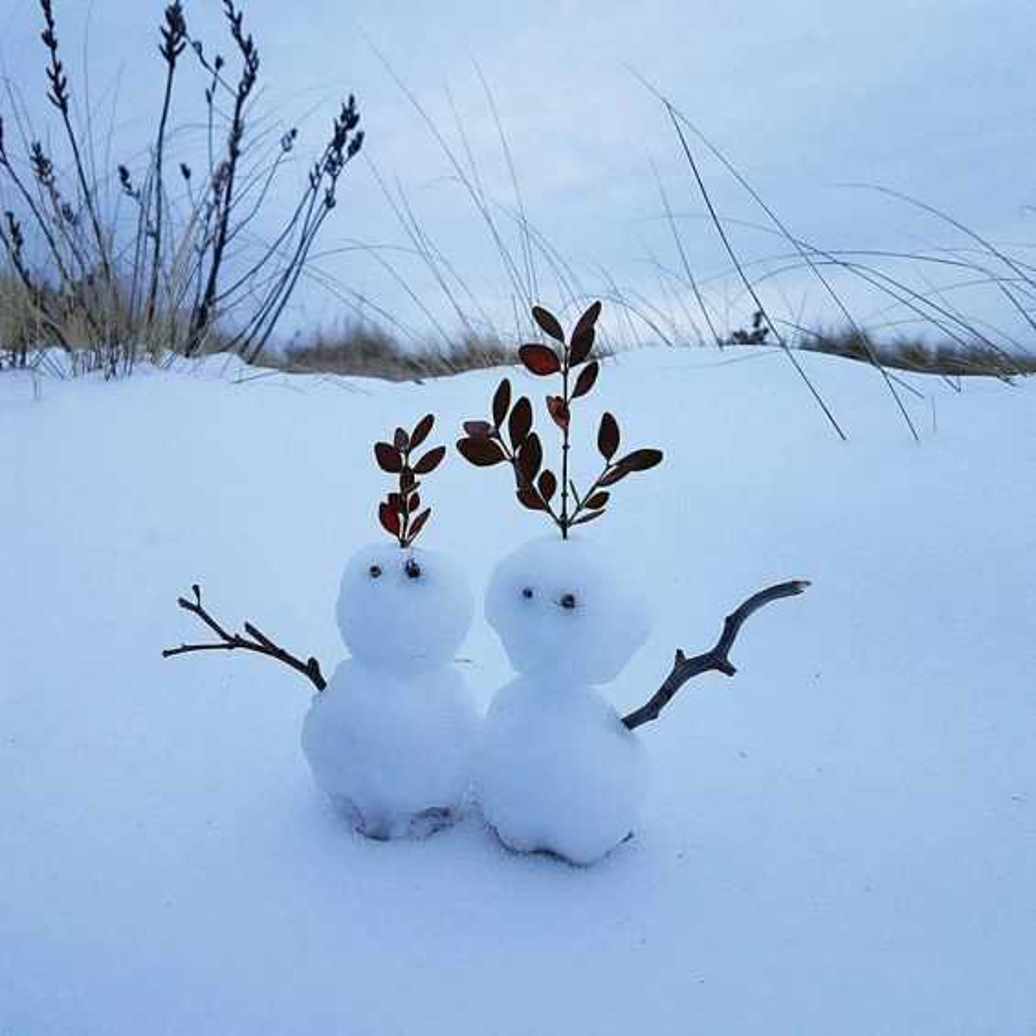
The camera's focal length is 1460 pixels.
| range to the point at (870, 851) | 27.3 in |
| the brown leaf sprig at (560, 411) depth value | 25.7 in |
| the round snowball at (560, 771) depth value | 25.8 in |
